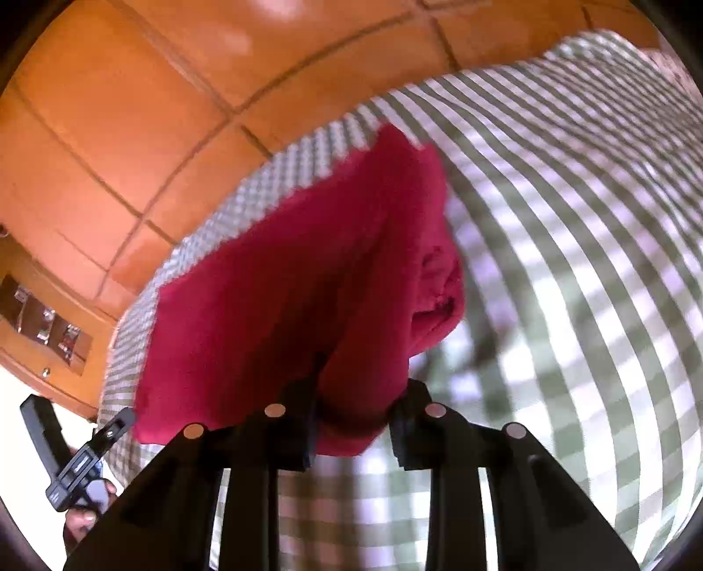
**Question:** Please tell me the depth of the spot at (x=496, y=392) as seen from the camera. I need it in centimeters. No need to be exact. Use a full sentence.
**Answer:** From where the picture was taken, the spot at (x=496, y=392) is about 10 centimeters away.

**Question:** the depth at the spot at (x=445, y=284)? I need it in centimeters. No need to be exact. Tell me briefly.
**Answer:** The depth of the spot at (x=445, y=284) is 13 centimeters.

**Question:** Compute the depth of the spot at (x=579, y=313) in camera coordinates. I need it in centimeters. No need to be exact. Use a full sentence.
**Answer:** The spot at (x=579, y=313) lies at roughly 10 centimeters from the camera.

**Question:** Depth of the spot at (x=533, y=392) from the viewer? I need it in centimeters. No need to be exact. Tell me briefly.
**Answer:** The depth of the spot at (x=533, y=392) is 9 centimeters.

**Question:** How far from the camera would you say the spot at (x=429, y=107) is? I need it in centimeters. No need to be exact. Use a full sentence.
**Answer:** From the viewpoint of this photo, the spot at (x=429, y=107) is 26 centimeters away.

**Question:** Which one is less deep in the scene, the spot at (x=438, y=449) or the spot at (x=377, y=455)? Use a full sentence.
**Answer:** Of the spot at (x=438, y=449) and the spot at (x=377, y=455), the one in front from the camera's view is the spot at (x=438, y=449).

**Question:** What's the distance between the spot at (x=445, y=284) and the spot at (x=496, y=392)? I need it in centimeters. No need to be exact. Use a full sentence.
**Answer:** As the crow flies, the spot at (x=445, y=284) to the spot at (x=496, y=392) is 6 centimeters.

